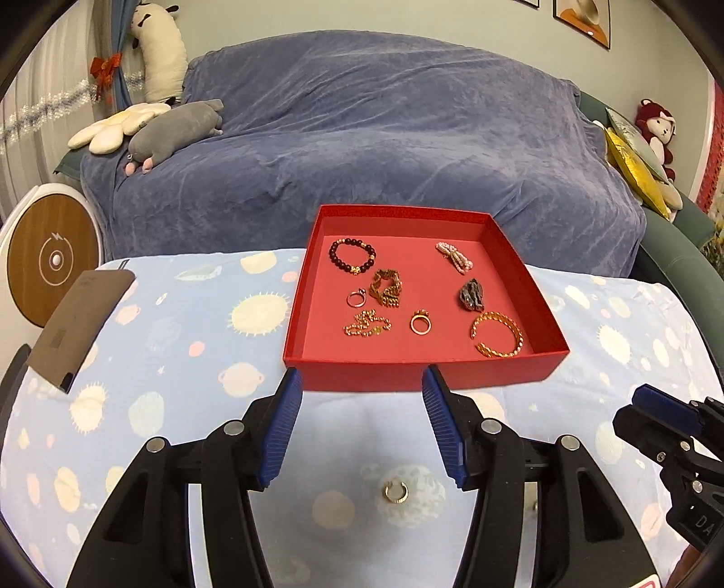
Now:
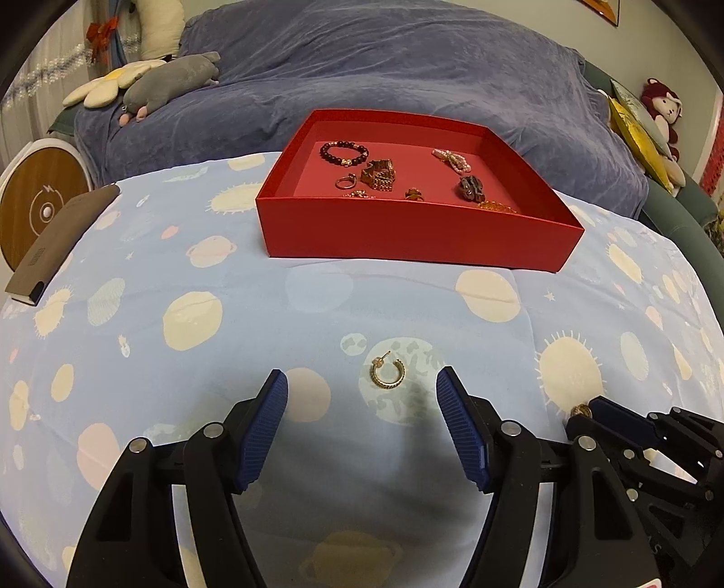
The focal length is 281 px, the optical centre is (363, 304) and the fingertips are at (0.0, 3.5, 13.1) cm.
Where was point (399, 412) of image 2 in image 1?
[404, 518]
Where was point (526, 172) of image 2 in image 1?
[524, 275]
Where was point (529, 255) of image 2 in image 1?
[518, 377]
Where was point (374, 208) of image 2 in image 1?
[386, 368]
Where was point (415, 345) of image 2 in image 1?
[416, 471]
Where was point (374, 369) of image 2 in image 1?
[385, 489]
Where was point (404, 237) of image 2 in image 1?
[411, 381]
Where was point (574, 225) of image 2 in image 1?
[561, 349]
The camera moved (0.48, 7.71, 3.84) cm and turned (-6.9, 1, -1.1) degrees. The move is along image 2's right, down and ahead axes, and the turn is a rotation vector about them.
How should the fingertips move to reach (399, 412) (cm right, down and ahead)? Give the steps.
Same point in image 1: (404, 518)
Lens distortion: too large to triangulate
Depth ≈ 13.1 cm
Right of the camera ≈ 1.8 cm
Down from the camera ≈ 5.3 cm
Offset = (right, down, depth) - fingertips = (1.8, 5.3, 13.1) - (0.0, 3.5, 13.1) = (1.8, 1.8, 0.0) cm
Between the fingers? maybe
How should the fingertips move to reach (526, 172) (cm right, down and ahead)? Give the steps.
Same point in image 1: (524, 275)
Lens distortion: too large to triangulate
Depth ≈ 23.2 cm
Right of the camera ≈ 16.9 cm
Down from the camera ≈ -13.7 cm
Offset = (right, down, depth) - fingertips = (16.9, -13.7, 23.2) - (0.0, 3.5, 13.1) = (16.9, -17.2, 10.1) cm
Between the fingers? no
